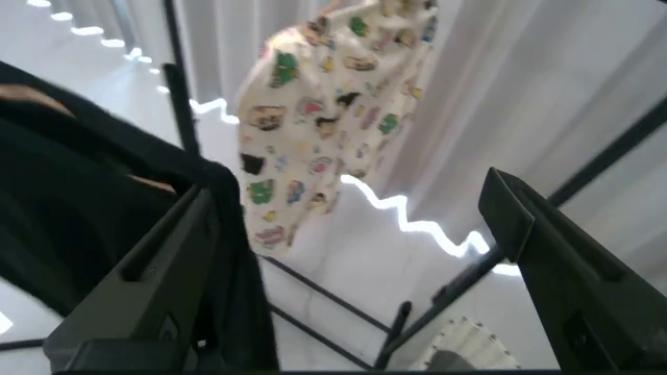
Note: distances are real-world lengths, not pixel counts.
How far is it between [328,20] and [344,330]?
0.976 meters

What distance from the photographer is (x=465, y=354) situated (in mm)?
818

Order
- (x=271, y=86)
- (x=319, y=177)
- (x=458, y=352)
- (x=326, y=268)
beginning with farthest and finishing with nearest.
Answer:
(x=326, y=268) → (x=458, y=352) → (x=319, y=177) → (x=271, y=86)

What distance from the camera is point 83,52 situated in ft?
5.132

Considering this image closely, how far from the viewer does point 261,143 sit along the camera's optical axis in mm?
472

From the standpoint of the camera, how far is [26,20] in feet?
5.335

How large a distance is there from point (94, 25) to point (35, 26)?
0.360 m

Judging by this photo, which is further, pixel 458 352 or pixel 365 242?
pixel 365 242

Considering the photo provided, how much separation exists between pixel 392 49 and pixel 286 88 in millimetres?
168

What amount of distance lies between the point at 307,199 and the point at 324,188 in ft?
0.133

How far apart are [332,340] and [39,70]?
1726 millimetres

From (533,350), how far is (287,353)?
2.742ft

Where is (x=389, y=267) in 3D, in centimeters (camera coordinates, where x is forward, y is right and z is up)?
(123.1, 21.7, -28.8)

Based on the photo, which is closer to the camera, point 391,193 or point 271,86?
point 271,86

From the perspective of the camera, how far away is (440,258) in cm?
126.1

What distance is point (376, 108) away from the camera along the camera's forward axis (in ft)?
1.859

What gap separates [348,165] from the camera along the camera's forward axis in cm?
64.2

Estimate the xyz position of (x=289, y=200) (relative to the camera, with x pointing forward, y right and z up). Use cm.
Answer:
(58.1, -7.1, -2.0)

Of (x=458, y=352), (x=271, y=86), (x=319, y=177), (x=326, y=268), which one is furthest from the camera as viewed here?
(x=326, y=268)

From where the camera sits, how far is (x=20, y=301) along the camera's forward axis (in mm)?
968

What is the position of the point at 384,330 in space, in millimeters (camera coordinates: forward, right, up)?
(1118, 181, -476)

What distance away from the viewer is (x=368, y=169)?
2.240 ft

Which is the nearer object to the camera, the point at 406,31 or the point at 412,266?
the point at 406,31
